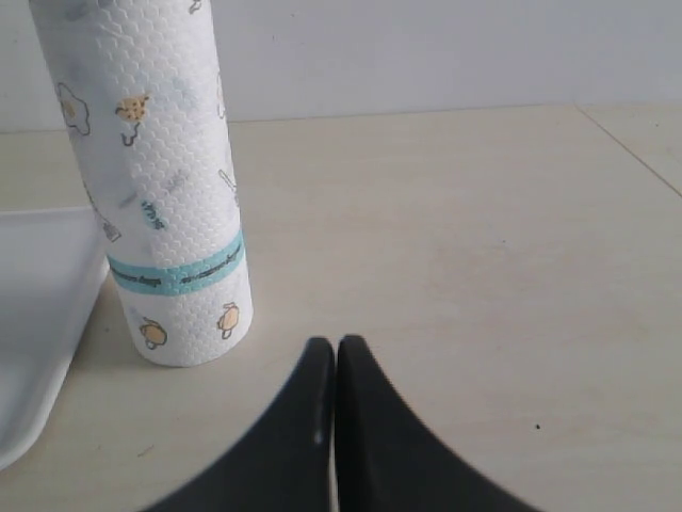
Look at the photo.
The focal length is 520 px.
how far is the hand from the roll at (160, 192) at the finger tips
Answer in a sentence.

The roll at (160, 192) lies roughly 19 cm from the fingertips.

